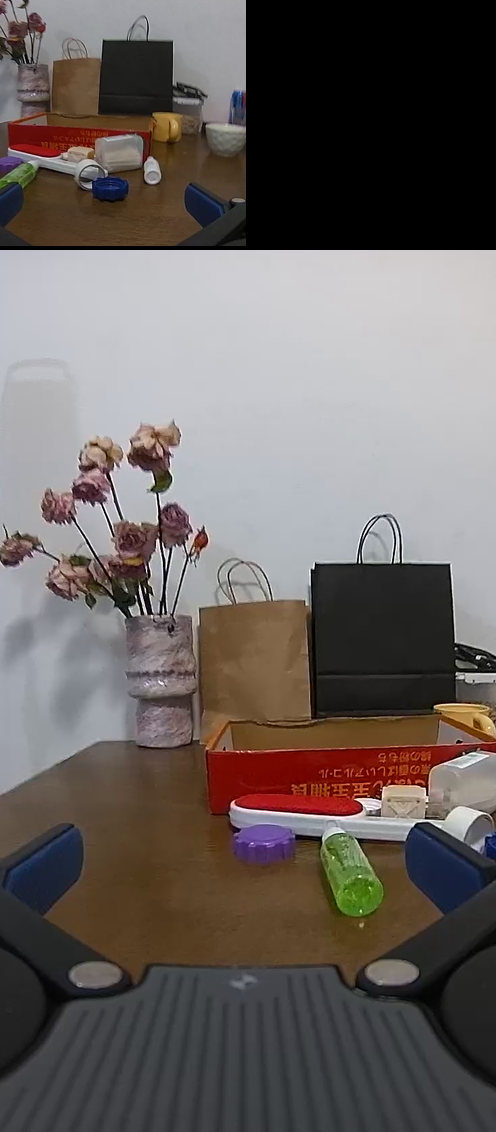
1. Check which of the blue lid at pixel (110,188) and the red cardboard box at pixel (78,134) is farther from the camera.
The red cardboard box.
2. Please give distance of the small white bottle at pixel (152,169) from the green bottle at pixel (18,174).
21.5 centimetres.
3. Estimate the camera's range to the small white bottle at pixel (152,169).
40.7 centimetres.
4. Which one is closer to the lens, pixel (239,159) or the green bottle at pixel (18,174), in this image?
The green bottle at pixel (18,174).
